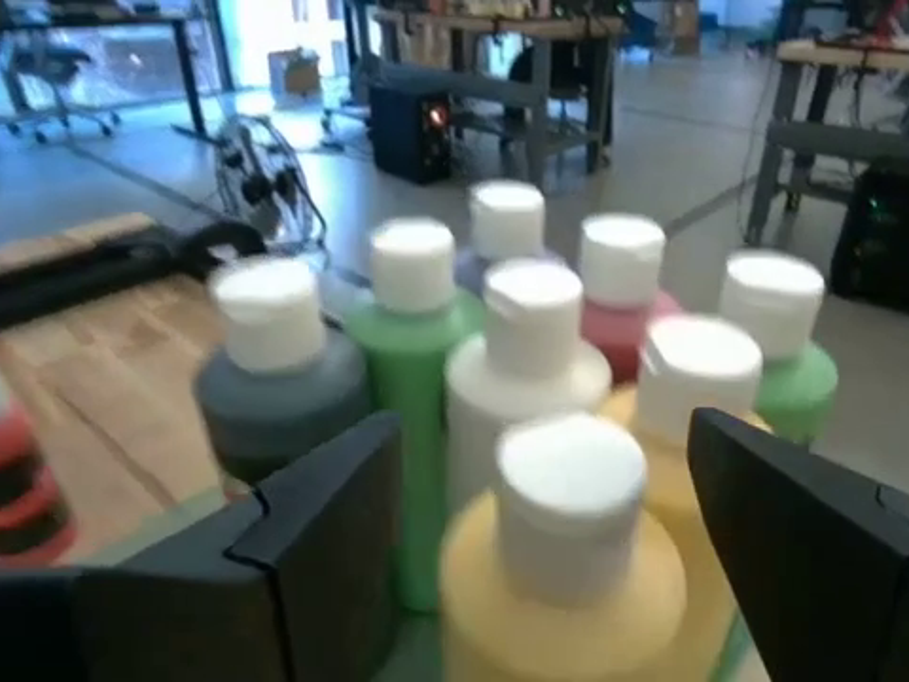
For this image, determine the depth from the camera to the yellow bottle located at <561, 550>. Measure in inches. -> Around 4.1 in.
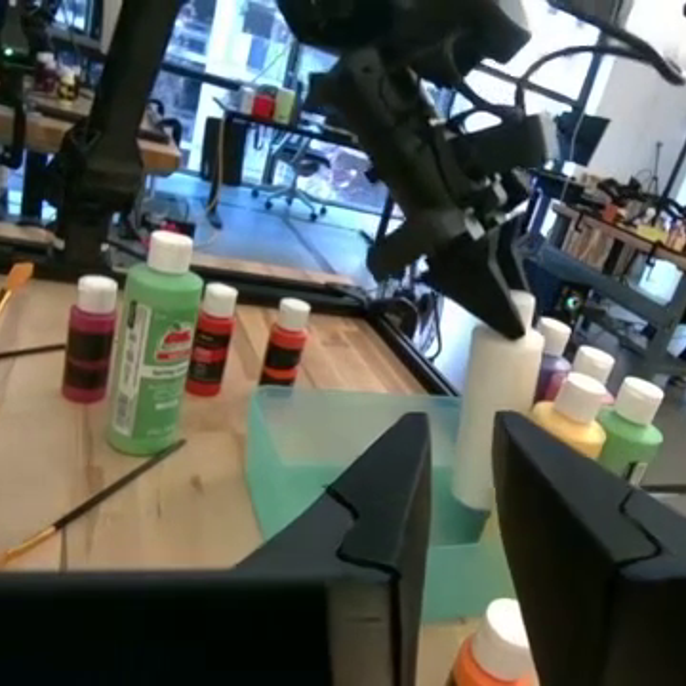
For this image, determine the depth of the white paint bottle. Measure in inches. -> Around 17.1 in.
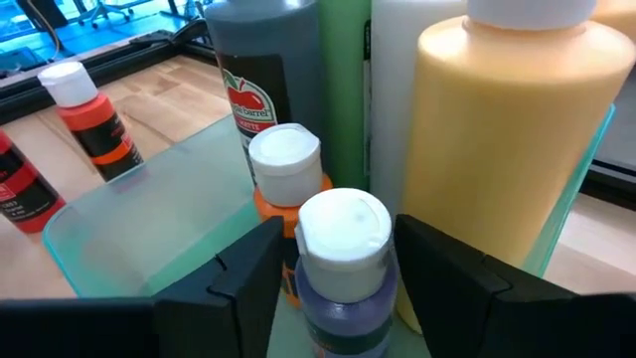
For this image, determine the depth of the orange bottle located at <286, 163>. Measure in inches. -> Around 4.4 in.
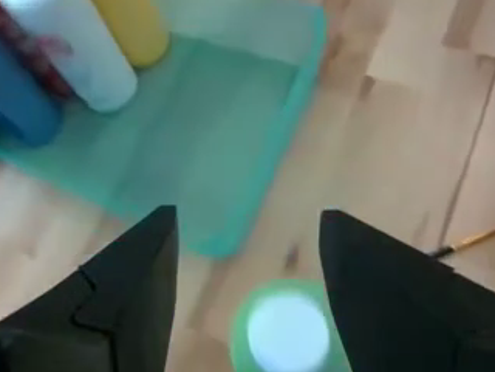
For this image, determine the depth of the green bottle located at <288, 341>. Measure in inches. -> Around 6.4 in.
